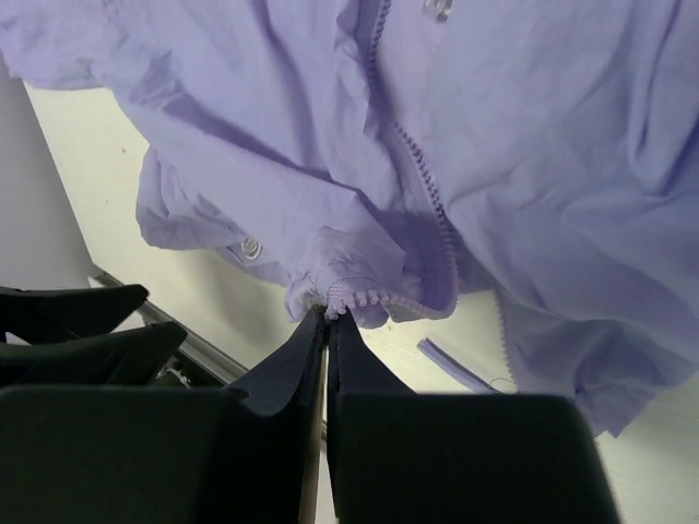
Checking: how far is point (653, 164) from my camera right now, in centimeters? About 12.4 centimeters
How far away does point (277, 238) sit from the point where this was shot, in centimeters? About 23.9 centimeters
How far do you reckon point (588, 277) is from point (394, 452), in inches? About 5.6 inches
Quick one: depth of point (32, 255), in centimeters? About 64.4 centimeters
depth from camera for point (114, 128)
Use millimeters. About 423 millimeters
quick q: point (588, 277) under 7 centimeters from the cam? No
